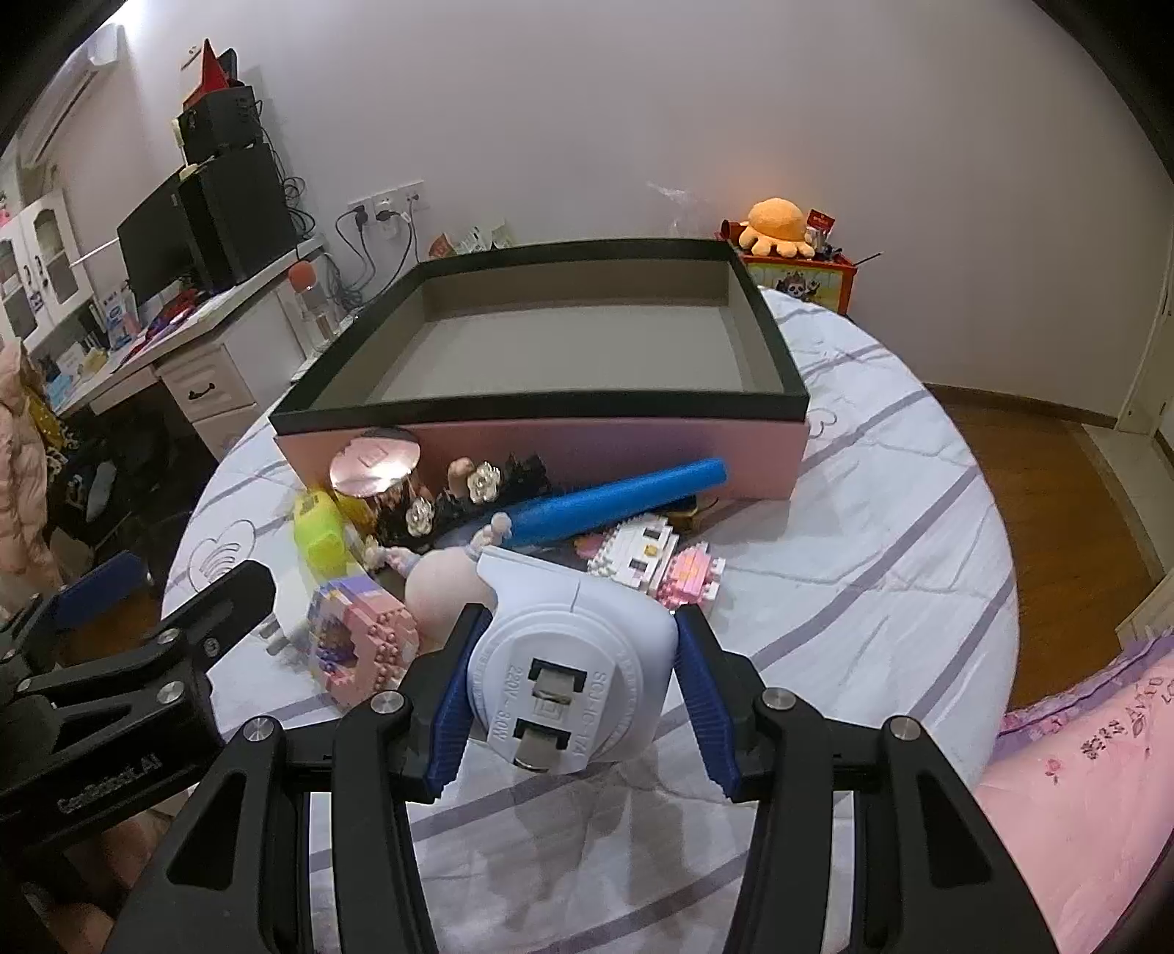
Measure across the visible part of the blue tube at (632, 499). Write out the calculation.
True size ≈ 9.0 cm
Edge pixels: (511, 528), (726, 478)
Apparent size = √((726 − 511)² + (528 − 478)²) = 221 px
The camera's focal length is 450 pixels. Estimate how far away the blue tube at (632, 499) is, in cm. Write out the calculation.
Depth = focal length × true size / apparent size = 450 × 9.0 / 221 = 18.3 cm
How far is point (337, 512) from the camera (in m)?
0.193
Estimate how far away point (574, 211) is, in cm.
102.2
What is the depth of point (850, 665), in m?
0.146
